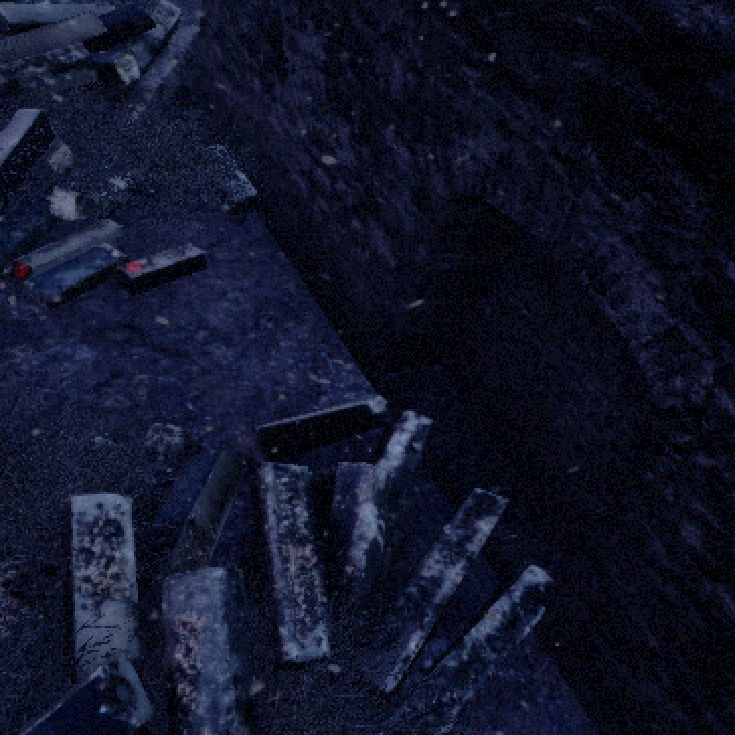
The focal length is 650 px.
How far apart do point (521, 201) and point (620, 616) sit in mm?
1667

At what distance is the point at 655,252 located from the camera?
2.08 m

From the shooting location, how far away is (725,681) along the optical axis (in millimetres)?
2187

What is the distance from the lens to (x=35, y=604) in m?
2.18

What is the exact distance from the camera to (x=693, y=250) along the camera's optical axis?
1.97 m

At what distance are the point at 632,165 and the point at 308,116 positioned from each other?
7.79 feet

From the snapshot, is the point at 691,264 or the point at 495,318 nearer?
the point at 691,264

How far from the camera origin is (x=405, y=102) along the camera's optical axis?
3.07 m

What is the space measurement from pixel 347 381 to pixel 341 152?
132cm

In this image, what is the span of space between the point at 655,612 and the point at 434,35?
2.54 m

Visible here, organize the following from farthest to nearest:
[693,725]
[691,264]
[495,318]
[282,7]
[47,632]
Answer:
[282,7] → [495,318] → [693,725] → [47,632] → [691,264]

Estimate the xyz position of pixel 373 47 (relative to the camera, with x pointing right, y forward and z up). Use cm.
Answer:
(4, 321, 165)

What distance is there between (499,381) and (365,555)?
1226 mm

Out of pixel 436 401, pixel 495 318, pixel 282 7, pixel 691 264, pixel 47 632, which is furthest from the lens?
pixel 282 7

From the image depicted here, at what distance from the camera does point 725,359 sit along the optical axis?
1951mm

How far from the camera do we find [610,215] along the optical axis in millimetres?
2203

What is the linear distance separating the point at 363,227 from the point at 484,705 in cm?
238

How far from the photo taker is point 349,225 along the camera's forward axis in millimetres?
3727

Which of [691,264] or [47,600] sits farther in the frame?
[47,600]

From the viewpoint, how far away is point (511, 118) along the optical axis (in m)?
2.51

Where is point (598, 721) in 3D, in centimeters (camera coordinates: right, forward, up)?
(96, 274, -145)

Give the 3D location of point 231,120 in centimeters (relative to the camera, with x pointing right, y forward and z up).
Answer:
(-103, 494, 193)
